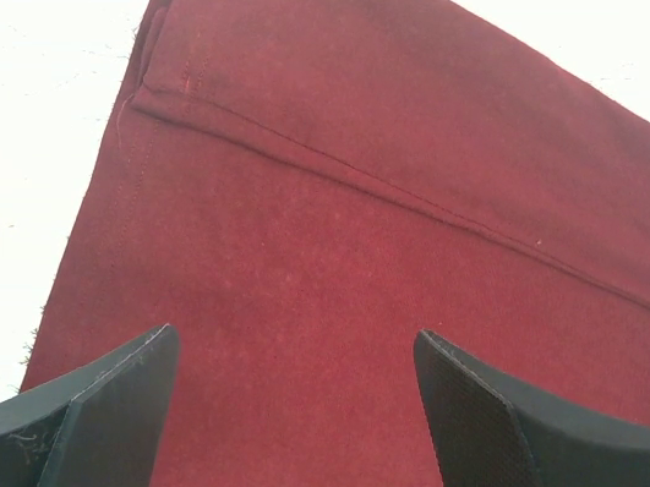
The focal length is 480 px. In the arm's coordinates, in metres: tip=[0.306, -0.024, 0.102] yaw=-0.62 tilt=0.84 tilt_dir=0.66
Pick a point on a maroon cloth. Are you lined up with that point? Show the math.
Maroon cloth: at (343, 169)
Where the gripper would land, going straight down: (240, 304)
Offset right in the picture ≈ 0.051 m
Offset up in the picture ≈ 0.066 m
Picture right, in the arm's axes = (cos(yaw), sin(yaw)) = (cos(-0.62), sin(-0.62)) = (0.814, -0.581)
Picture up, in the arm's axes = (-sin(yaw), cos(yaw)) = (0.581, 0.814)
Move = offset right × picture right + offset up × picture up = 0.051 × (0.814, -0.581) + 0.066 × (0.581, 0.814) = (0.080, 0.024) m
Target = tip + move = (0.306, -0.024) + (0.080, 0.024) = (0.386, 0.000) m
Distance to move = √(0.080² + 0.024²) = 0.084 m
Lined up (within 0.02 m)? 0.084 ≥ 0.02, so no
